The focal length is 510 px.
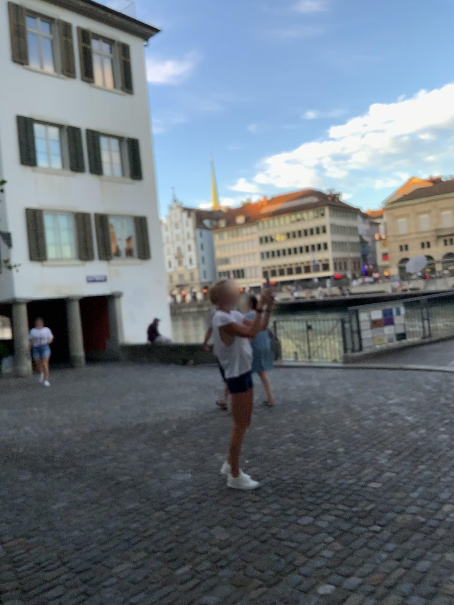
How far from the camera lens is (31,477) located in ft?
15.7

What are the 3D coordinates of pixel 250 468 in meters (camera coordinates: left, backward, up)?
(-0.21, -4.31, -1.45)

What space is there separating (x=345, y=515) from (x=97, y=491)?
204 centimetres

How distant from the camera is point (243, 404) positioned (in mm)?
3945

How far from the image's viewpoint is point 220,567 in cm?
284

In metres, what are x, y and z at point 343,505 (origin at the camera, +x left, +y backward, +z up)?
(-0.80, -3.48, -1.43)

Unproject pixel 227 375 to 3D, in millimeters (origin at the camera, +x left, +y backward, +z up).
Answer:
(-8, -3961, -620)

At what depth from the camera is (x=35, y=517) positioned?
3840 mm

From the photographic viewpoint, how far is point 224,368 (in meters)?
3.97

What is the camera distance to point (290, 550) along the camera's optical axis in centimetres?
294

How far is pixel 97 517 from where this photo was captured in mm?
3691

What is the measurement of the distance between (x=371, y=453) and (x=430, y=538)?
61.6 inches

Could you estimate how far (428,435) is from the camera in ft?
16.3

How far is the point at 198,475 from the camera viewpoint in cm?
430
